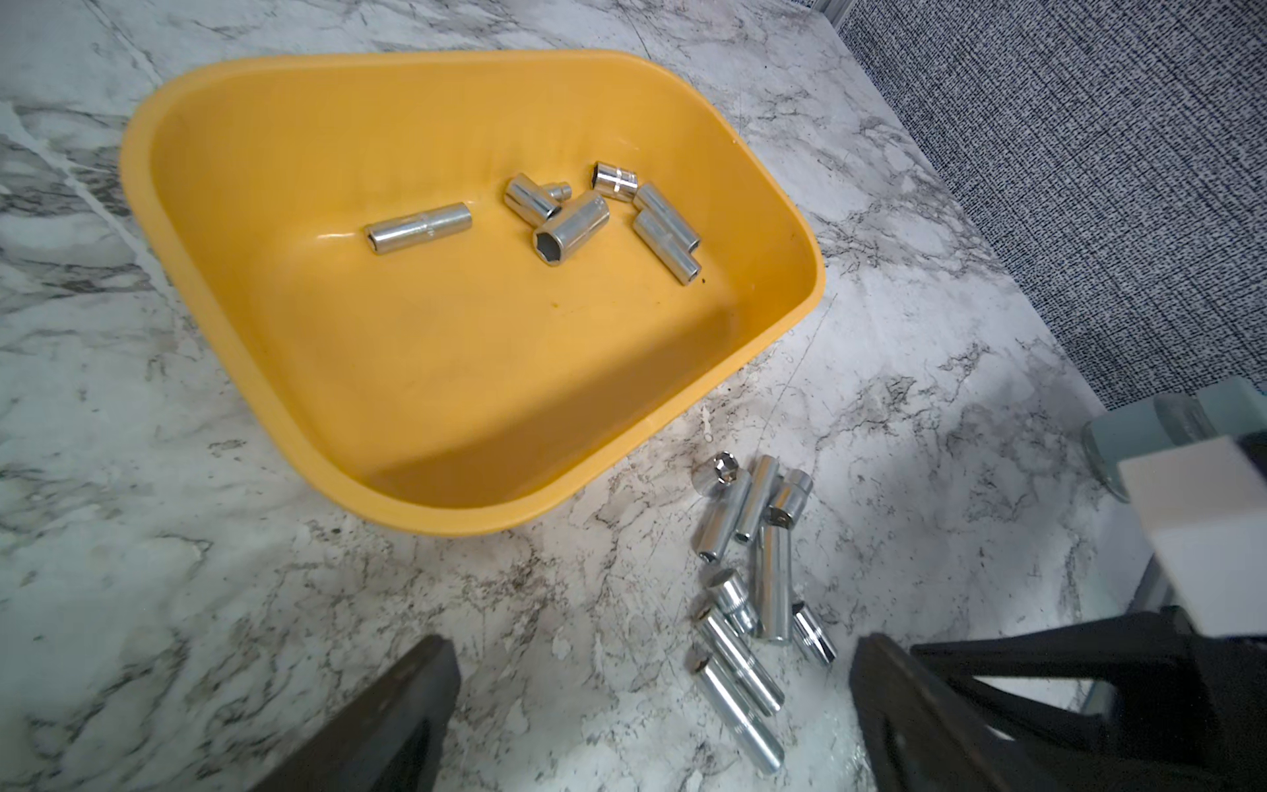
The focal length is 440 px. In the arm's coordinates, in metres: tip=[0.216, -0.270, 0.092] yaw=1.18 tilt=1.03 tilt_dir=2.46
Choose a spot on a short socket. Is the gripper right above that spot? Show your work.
Short socket: pixel (728, 589)
Going straight down, the gripper lands at: (551, 656)
Error right in the image ≈ 0.072 m
Error up in the image ≈ 0.023 m
Image right, in the arm's axes = (cos(yaw), sin(yaw)) = (cos(1.18), sin(1.18)) = (0.381, 0.925)
Image up, in the arm's axes = (-sin(yaw), cos(yaw)) = (-0.925, 0.381)
Move = error right · image right + error up · image up = 0.072 · (0.381, 0.925) + 0.023 · (-0.925, 0.381) = (0.006, 0.075) m
New position = tip + move = (0.216, -0.270) + (0.006, 0.075) = (0.222, -0.195) m
Length of the move = √(0.006² + 0.075²) = 0.075 m
Lined up (within 0.02 m)? 0.075 ≥ 0.02, so no
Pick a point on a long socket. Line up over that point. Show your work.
Long socket: pixel (714, 628)
Going straight down, the gripper lands at: (551, 656)
Error right in the image ≈ 0.063 m
Error up in the image ≈ 0.009 m
Image right, in the arm's axes = (cos(yaw), sin(yaw)) = (cos(1.18), sin(1.18)) = (0.381, 0.925)
Image up, in the arm's axes = (-sin(yaw), cos(yaw)) = (-0.925, 0.381)
Move = error right · image right + error up · image up = 0.063 · (0.381, 0.925) + 0.009 · (-0.925, 0.381) = (0.016, 0.062) m
New position = tip + move = (0.216, -0.270) + (0.016, 0.062) = (0.232, -0.208) m
Length of the move = √(0.016² + 0.062²) = 0.064 m
Lined up already (within 0.02 m)? 0.064 ≥ 0.02, so no
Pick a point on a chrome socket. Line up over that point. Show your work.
Chrome socket: pixel (411, 229)
Going straight down, the gripper lands at: (551, 656)
Error right in the image ≈ -0.080 m
Error up in the image ≈ 0.153 m
Image right, in the arm's axes = (cos(yaw), sin(yaw)) = (cos(1.18), sin(1.18)) = (0.381, 0.925)
Image up, in the arm's axes = (-sin(yaw), cos(yaw)) = (-0.925, 0.381)
Move = error right · image right + error up · image up = -0.080 · (0.381, 0.925) + 0.153 · (-0.925, 0.381) = (-0.172, -0.016) m
New position = tip + move = (0.216, -0.270) + (-0.172, -0.016) = (0.044, -0.286) m
Length of the move = √((-0.172)² + (-0.016)²) = 0.173 m
Lined up already (within 0.02 m)? 0.173 ≥ 0.02, so no
